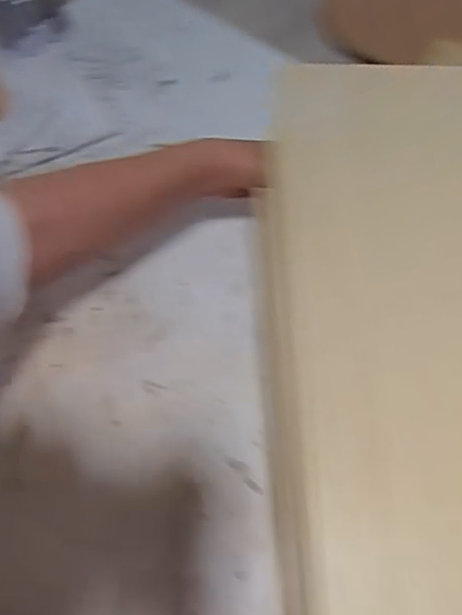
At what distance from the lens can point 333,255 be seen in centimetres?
51.1

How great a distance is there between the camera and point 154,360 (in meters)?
0.477

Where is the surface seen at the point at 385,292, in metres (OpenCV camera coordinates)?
(0.159, -0.015, 0.523)

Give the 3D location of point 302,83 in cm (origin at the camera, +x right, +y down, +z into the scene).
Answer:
(6.2, -19.6, 44.5)

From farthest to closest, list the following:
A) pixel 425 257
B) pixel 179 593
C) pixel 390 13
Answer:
1. pixel 390 13
2. pixel 425 257
3. pixel 179 593

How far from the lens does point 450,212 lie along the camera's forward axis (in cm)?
48.8

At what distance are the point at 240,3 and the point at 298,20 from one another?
3.61 inches

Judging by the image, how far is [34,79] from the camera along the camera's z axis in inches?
26.40

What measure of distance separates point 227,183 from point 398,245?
0.182 metres

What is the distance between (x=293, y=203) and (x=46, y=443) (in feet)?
1.050

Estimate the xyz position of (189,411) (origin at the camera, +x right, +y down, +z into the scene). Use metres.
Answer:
(-0.039, 0.096, 0.458)

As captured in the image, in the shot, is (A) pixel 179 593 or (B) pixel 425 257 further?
(B) pixel 425 257

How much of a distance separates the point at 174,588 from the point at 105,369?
0.649 feet

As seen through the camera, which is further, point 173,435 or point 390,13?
point 390,13

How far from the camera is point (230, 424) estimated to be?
454 millimetres

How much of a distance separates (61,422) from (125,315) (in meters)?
0.119

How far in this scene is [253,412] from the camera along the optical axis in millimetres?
461

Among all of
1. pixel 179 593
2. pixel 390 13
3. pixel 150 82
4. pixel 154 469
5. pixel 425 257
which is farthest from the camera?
pixel 390 13

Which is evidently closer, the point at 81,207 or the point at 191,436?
the point at 81,207

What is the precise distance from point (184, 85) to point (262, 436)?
1.504 ft

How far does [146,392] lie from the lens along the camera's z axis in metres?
0.464

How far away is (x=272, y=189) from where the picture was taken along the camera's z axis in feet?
1.567

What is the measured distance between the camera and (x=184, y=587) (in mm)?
390
